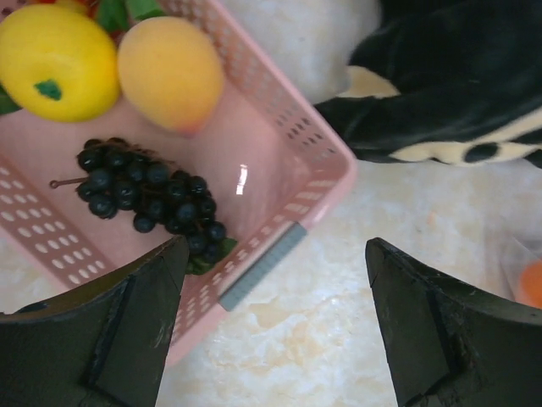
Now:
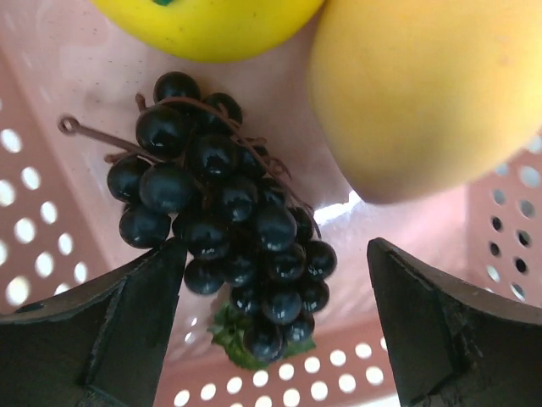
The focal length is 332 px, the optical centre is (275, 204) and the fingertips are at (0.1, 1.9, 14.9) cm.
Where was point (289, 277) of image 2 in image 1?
[180, 195]
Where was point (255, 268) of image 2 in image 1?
[163, 202]
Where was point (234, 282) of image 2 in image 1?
[156, 215]
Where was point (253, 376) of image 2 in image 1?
[212, 279]
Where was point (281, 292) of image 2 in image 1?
[181, 205]
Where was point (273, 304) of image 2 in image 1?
[180, 211]
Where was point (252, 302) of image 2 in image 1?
[176, 224]
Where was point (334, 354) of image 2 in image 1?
[251, 241]
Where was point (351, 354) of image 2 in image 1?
[260, 236]
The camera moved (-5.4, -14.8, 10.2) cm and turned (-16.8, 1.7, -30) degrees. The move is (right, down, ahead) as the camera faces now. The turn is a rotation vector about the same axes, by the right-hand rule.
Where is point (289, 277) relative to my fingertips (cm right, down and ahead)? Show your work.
Same point in image 1: (180, 195)
Lens distortion: small
Corrected for the turn = (180, 195) rotated by (16.8, -1.7, 30) degrees = (207, 43)
Shift in y = 43 - 277 = -234 px
Pixels from centre = 43 - 204 = -161 px
Depth = (focal length * move down - pixels from centre * move ahead) / shift = (332 * (-14.8) - (-161) * 10.2) / (-234) = (-4913.6 - (-1642.2)) / (-234) = -3271.4 / (-234) = 14.0 cm
Right of the camera = (x - centre x) * depth / focal length = (289 - 275) * 14.0 / 332 = 0.6 cm
Down from the camera = (y - centre y) * depth / focal length = (277 - 204) * 14.0 / 332 = 3.1 cm
Offset = (right, down, depth) - fingertips = (0.6, 3.1, 14.0) - (0.1, 1.9, 14.9) = (0.5, 1.2, -0.9) cm
Between the fingers? yes
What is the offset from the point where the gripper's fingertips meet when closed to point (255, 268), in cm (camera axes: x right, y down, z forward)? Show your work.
Same point in image 1: (163, 202)
Lens distortion: small
Corrected for the turn = (163, 202) rotated by (16.8, -1.7, 30) degrees = (188, 41)
Shift in y = 41 - 268 = -227 px
Pixels from centre = 41 - 204 = -163 px
Depth = (focal length * move down - pixels from centre * move ahead) / shift = (332 * (-14.8) - (-163) * 10.2) / (-227) = (-4913.6 - (-1662.6)) / (-227) = -3251 / (-227) = 14.3 cm
Right of the camera = (x - centre x) * depth / focal length = (255 - 275) * 14.3 / 332 = -0.9 cm
Down from the camera = (y - centre y) * depth / focal length = (268 - 204) * 14.3 / 332 = 2.8 cm
Offset = (right, down, depth) - fingertips = (-0.9, 2.8, 14.3) - (0.1, 1.9, 14.9) = (-1.0, 0.9, -0.6) cm
Between the fingers? yes
